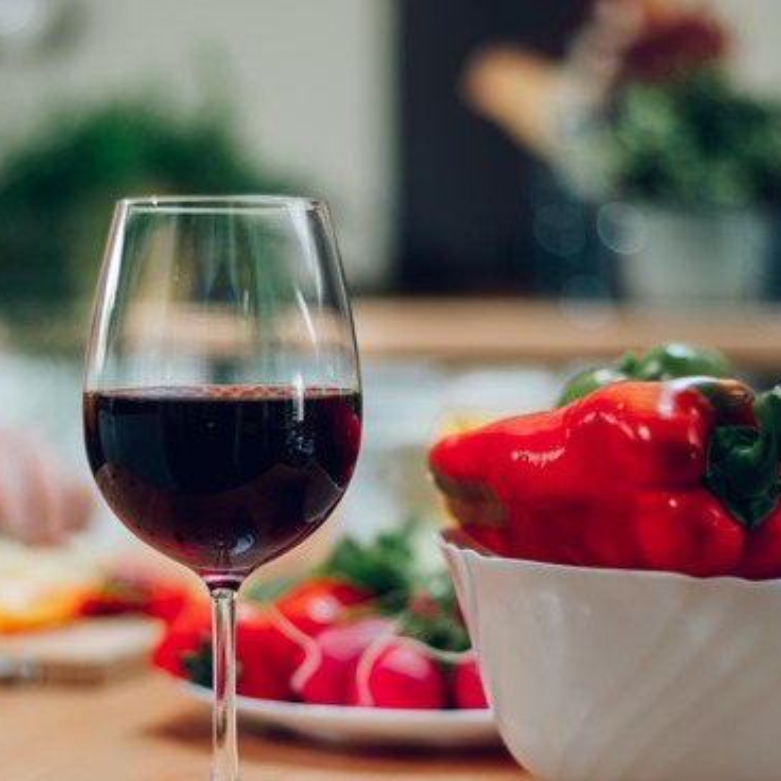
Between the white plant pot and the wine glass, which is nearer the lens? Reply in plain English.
Pretty sure it's the wine glass.
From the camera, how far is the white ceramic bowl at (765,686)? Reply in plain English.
It's roughly 1031 mm from the lens.
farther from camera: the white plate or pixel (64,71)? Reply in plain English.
That would be pixel (64,71).
